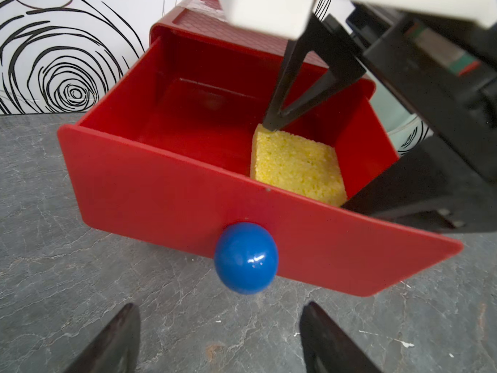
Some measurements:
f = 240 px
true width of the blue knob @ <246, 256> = 1 in
